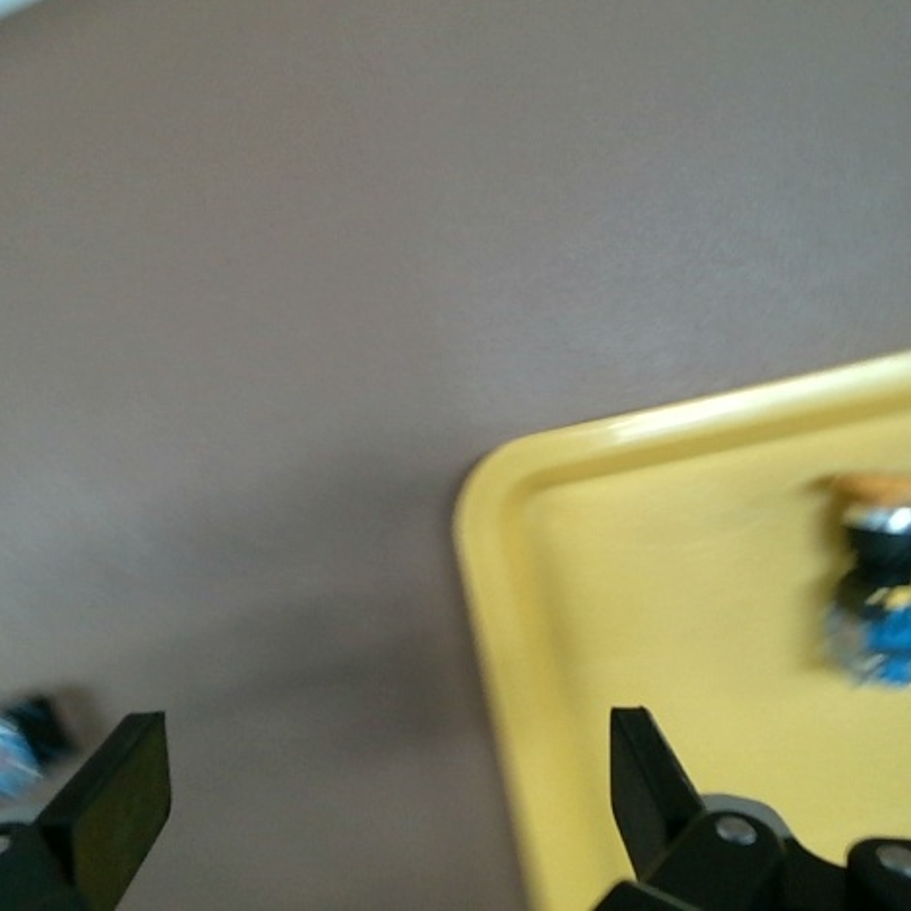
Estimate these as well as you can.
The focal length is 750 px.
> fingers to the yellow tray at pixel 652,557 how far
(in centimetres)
17.8 cm, roughly.
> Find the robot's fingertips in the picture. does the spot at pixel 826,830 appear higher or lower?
The spot at pixel 826,830 is lower in the picture.
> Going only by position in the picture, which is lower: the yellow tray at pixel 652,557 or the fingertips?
The fingertips are lower in the picture.
